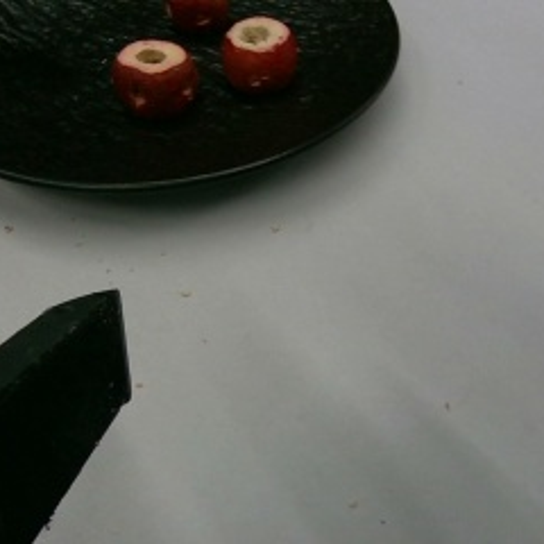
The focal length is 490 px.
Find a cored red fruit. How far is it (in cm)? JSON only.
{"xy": [259, 46], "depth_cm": 18.8}
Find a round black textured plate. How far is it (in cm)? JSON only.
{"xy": [3, 96], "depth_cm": 19.0}
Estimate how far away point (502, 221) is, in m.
0.182
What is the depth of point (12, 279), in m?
0.157
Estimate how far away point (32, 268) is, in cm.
15.9
